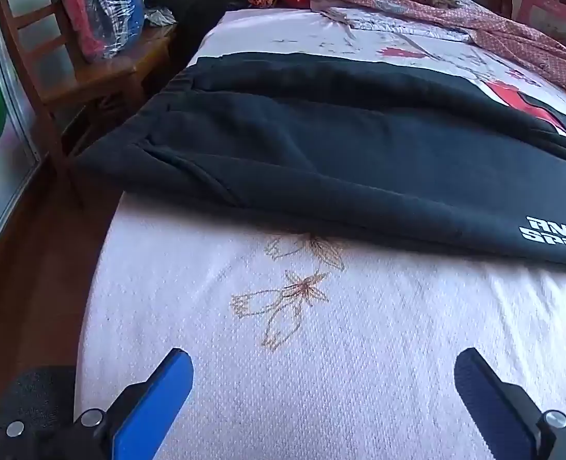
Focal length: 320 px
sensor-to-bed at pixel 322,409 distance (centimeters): 12
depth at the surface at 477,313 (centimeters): 15
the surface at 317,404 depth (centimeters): 12
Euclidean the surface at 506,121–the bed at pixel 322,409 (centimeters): 35
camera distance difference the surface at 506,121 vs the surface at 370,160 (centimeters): 5
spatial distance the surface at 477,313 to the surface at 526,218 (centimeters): 11
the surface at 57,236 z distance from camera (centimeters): 88
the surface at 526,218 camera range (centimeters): 19
